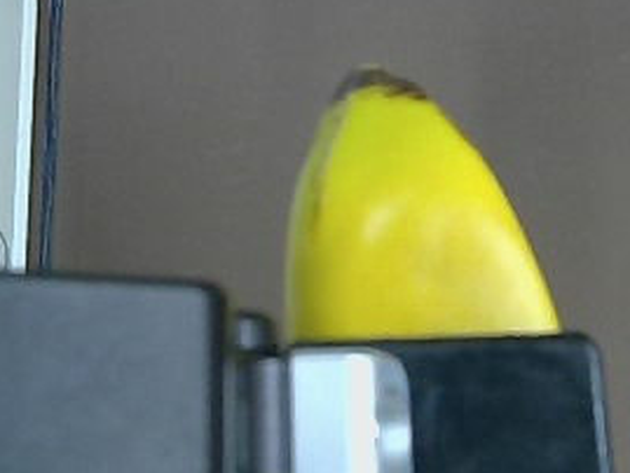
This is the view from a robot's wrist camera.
Prompt: How far away from the viewer does the point at 115,296 sit? Use mm. Tell me briefly.
Response: The point at 115,296 lies at roughly 115mm from the camera.

Prompt: From where this photo was taken, how far away is the point at 115,209? Use mm. Use a full sentence.
Response: The camera's distance to the point at 115,209 comes out to 568mm.

Prompt: Could you check which is nearer to the camera, the point at 567,155 or the point at 354,462? Use a full sentence.
Response: In the depth comparison of the point at 567,155 and the point at 354,462, the closer one is the point at 354,462.

Prompt: So how far away from us is the point at 425,242 in this picture? Use mm. Use a full sentence.
Response: Looking through the camera, the point at 425,242 is about 139mm away.

Prompt: Relative to the point at 579,73, how far back does the point at 118,237 sit? Use mm. Use a full sentence.
Response: The range offset of the point at 118,237 beyond the point at 579,73 is 150mm.

